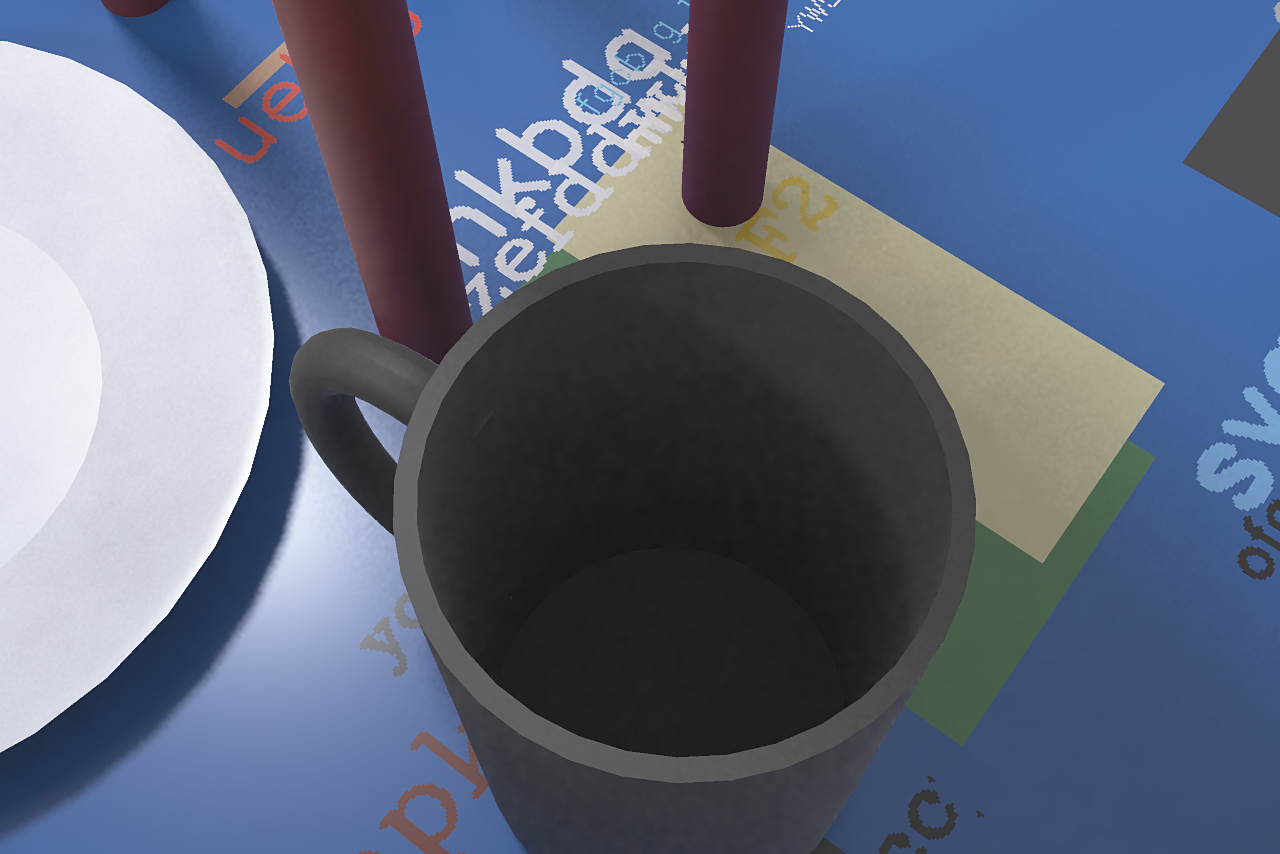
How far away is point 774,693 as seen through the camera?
29.1 centimetres

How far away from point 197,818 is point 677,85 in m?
0.195

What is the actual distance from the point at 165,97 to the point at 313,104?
14.5cm

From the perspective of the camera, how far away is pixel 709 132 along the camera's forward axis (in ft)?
1.021

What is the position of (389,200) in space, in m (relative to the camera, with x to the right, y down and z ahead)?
(-0.041, -0.037, 0.249)

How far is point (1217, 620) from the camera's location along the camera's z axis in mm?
301

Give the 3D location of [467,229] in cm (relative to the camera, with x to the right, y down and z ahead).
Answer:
(-3.9, -4.5, 34.1)

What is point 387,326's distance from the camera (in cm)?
29.0

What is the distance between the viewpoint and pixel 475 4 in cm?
36.9

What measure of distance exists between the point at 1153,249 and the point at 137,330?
0.734 ft

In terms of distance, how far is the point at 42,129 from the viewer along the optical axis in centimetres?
33.8

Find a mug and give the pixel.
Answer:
[664, 540]

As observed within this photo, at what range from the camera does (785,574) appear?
0.293m

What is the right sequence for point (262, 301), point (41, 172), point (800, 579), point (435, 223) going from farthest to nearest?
point (41, 172) > point (262, 301) > point (800, 579) > point (435, 223)

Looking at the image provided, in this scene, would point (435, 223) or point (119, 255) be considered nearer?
point (435, 223)

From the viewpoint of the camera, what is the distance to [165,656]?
0.979 feet

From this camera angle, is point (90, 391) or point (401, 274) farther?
point (90, 391)

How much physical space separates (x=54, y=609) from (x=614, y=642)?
10.8 centimetres
